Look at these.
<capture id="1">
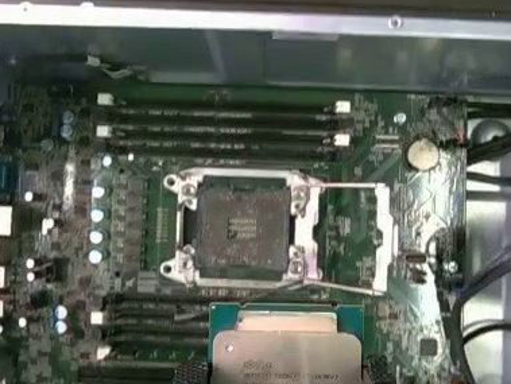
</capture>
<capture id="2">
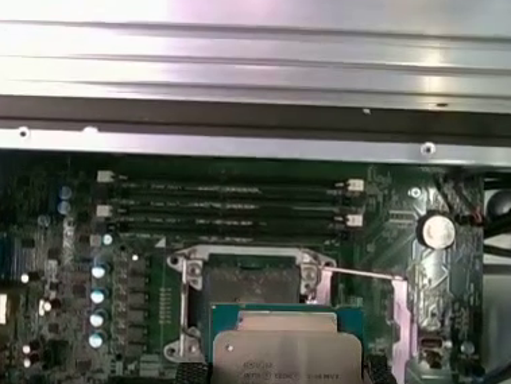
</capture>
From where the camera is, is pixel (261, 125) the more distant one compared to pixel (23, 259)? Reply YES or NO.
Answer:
NO
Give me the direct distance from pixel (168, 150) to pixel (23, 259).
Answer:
about 19.3 centimeters
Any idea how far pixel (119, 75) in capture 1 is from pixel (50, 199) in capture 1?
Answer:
about 9.3 centimeters
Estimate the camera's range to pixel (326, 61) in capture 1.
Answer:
about 28.0 centimeters
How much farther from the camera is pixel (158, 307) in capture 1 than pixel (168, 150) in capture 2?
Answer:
16.1 centimeters
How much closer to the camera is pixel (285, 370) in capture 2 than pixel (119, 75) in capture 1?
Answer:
17.0 centimeters
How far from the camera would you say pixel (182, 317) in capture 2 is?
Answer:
about 32.2 centimeters
